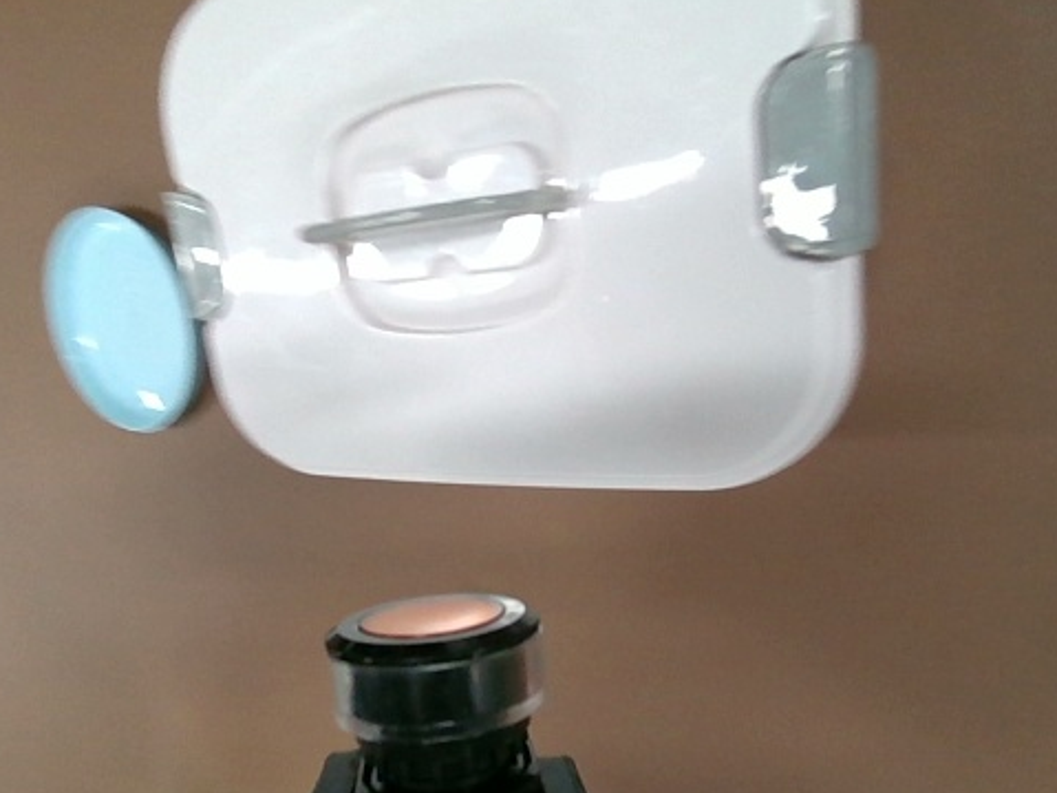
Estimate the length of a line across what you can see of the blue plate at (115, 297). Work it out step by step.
Real size ≈ 18.7 cm
Opposite edges: (82, 208), (156, 428)
Apparent size = √((156 - 82)² + (428 - 208)²) = 232 px
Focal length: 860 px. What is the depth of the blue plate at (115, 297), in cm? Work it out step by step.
Distance from the camera = focal length × real size / apparent size = 860 × 18.7 / 232 = 69.3 cm
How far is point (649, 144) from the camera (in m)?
0.314
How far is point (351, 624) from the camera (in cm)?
14.9
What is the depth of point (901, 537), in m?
0.454
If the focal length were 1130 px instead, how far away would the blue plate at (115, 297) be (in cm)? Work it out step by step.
Distance from the camera = focal length × real size / apparent size = 1130 × 18.7 / 232 = 91.1 cm
